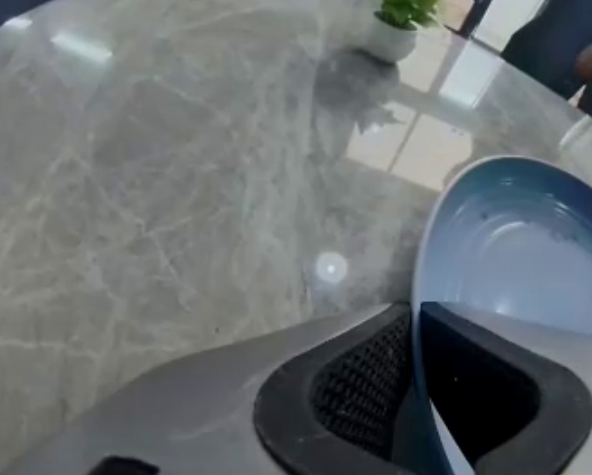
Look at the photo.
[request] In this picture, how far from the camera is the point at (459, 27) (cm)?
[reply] approx. 224.8 centimetres
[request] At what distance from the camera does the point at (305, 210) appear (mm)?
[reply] approx. 148 millimetres
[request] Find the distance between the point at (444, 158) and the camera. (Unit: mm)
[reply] approx. 178 millimetres
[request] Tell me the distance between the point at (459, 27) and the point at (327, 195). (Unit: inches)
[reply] approx. 148.6 inches
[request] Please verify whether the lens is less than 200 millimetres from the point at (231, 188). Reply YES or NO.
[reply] YES
